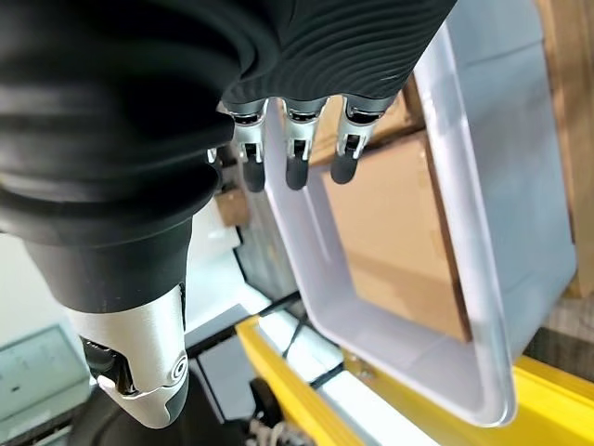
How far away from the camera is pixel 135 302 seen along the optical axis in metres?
0.075

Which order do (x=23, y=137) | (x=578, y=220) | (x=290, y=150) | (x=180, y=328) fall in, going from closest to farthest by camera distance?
1. (x=23, y=137)
2. (x=180, y=328)
3. (x=290, y=150)
4. (x=578, y=220)

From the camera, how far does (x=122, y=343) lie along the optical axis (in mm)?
83

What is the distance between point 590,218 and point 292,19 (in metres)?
0.617

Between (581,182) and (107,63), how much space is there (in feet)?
2.008

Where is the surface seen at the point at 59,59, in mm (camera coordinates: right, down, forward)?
(-32, -26, 42)

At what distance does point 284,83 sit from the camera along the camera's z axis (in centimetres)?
8.7

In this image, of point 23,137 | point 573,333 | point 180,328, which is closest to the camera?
point 23,137

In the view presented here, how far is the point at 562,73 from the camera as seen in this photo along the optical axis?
38.9cm

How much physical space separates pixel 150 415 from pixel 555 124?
56.8cm

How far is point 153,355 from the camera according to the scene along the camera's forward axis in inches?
3.48

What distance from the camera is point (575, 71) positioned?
401mm

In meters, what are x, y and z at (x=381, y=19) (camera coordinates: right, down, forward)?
(0.023, -0.050, 0.067)

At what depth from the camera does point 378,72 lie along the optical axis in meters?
0.088

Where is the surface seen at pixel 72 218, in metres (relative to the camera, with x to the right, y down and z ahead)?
(-0.039, -0.004, 0.055)

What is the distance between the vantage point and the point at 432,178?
0.384 meters

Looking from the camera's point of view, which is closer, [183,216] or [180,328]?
[183,216]

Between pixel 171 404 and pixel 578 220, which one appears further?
pixel 578 220

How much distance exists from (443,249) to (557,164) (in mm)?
205

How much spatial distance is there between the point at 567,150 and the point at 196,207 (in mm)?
557

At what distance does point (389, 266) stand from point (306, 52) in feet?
1.611

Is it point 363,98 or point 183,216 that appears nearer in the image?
point 183,216

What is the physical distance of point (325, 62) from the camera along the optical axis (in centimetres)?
7.9
